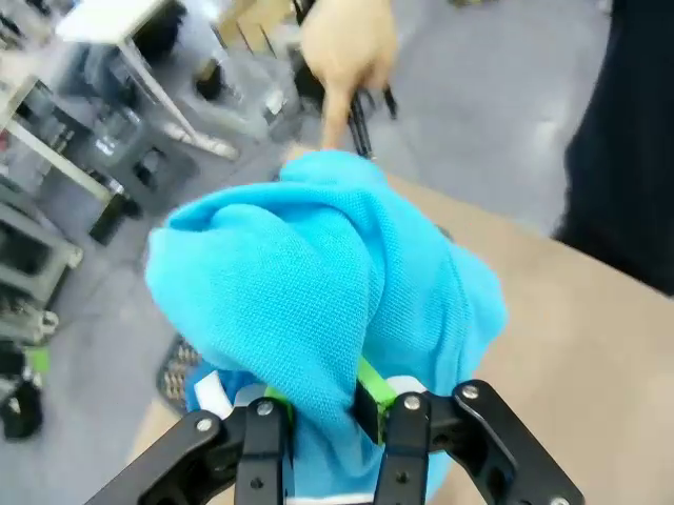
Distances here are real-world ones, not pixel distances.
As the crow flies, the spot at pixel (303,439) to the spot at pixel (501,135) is 1.67m.
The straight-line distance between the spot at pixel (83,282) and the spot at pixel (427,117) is 1.91m.
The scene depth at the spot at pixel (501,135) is 1.49m.
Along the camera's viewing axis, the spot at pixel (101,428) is 1.44m out.
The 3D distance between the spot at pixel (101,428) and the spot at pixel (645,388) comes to 1.95m.
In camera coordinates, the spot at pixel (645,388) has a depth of 0.36m.
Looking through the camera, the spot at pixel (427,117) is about 1.59m away.
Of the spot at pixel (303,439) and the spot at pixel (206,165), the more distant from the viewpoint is the spot at pixel (206,165).
